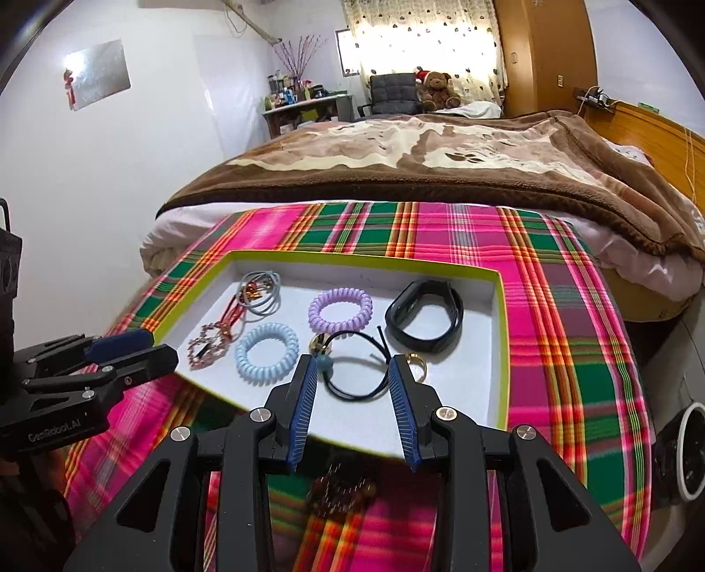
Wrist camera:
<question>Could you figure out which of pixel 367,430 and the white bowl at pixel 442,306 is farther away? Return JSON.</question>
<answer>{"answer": null}</answer>
<question>Depth comparison between the bed at pixel 441,150 and pixel 365,416: which is farther? Return JSON.</question>
<answer>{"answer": "bed at pixel 441,150"}</answer>
<question>pink-green plaid cloth visible? Return JSON.</question>
<answer>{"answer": true}</answer>
